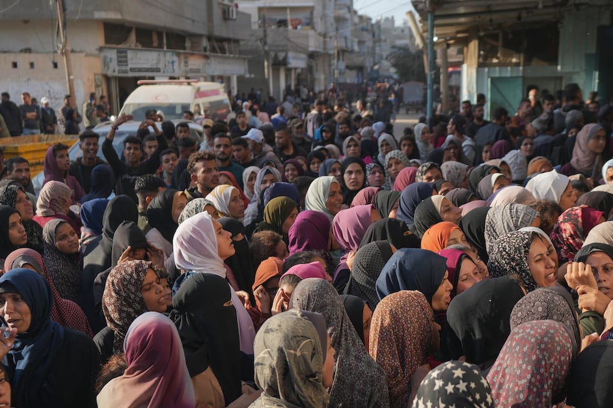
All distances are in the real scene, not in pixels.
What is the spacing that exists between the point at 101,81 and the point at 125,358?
2467 cm

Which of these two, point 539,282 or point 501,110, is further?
point 501,110

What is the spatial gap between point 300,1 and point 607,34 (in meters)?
41.8

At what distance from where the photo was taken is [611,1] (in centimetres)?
1270

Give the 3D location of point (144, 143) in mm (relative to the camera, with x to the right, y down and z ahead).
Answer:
(-2056, -762, 9813)

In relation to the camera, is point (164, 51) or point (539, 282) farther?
point (164, 51)

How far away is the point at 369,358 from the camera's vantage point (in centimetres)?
287

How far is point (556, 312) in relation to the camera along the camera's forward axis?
2.75 metres

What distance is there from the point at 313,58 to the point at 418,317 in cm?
5266

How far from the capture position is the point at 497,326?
290 centimetres

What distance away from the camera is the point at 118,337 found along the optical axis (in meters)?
3.41

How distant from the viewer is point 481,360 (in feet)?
9.61

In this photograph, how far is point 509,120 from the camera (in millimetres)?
11386

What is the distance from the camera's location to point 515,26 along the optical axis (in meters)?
18.0

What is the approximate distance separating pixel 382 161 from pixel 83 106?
1729cm

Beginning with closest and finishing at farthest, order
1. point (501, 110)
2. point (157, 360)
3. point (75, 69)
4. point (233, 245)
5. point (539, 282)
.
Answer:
point (157, 360), point (539, 282), point (233, 245), point (501, 110), point (75, 69)

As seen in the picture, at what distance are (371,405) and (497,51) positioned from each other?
59.5 ft

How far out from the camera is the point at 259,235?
198 inches

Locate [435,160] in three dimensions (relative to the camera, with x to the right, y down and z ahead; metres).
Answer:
(1.46, -0.49, 8.45)

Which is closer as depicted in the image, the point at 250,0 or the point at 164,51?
the point at 164,51

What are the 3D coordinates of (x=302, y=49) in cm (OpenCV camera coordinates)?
(-17, -980, 4858)

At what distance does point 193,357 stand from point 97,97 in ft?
75.1

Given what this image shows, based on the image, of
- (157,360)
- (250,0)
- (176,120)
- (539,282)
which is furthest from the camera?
(250,0)
